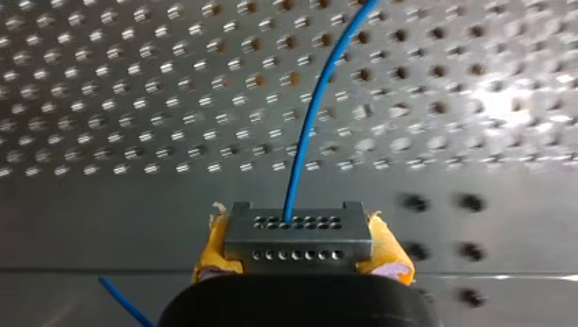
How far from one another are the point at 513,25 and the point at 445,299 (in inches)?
6.25

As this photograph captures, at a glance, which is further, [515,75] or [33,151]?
[33,151]

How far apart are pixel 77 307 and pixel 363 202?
20.7 cm

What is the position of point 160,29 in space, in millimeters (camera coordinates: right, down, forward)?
(-74, -83, 234)

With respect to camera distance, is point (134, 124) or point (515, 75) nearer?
point (515, 75)

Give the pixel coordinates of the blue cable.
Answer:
(310, 116)

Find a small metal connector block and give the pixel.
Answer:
(300, 228)

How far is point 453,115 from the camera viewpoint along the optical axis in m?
0.23

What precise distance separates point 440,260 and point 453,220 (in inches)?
1.03

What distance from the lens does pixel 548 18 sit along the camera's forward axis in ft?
0.69

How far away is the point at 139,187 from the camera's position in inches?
10.10

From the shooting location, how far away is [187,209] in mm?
256

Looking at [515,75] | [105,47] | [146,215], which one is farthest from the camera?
[146,215]

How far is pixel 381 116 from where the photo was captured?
0.23m

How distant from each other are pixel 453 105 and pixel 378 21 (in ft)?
0.20

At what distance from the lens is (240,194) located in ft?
0.82

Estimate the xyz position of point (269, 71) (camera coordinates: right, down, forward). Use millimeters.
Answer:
(-12, -59, 232)

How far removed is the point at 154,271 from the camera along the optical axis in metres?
0.27

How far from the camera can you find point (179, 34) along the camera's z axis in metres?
0.23
